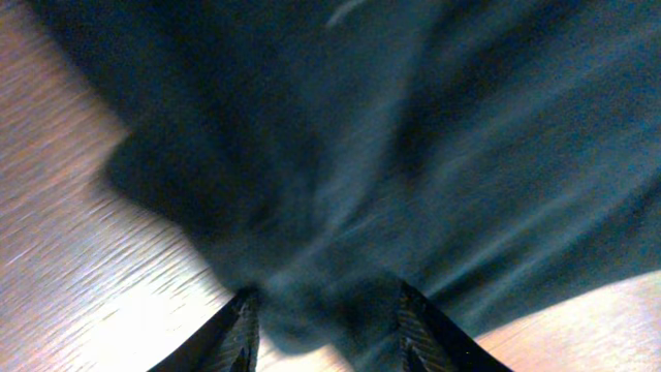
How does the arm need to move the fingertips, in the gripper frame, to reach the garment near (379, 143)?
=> I'd say 15 mm right, 41 mm up and 22 mm forward.
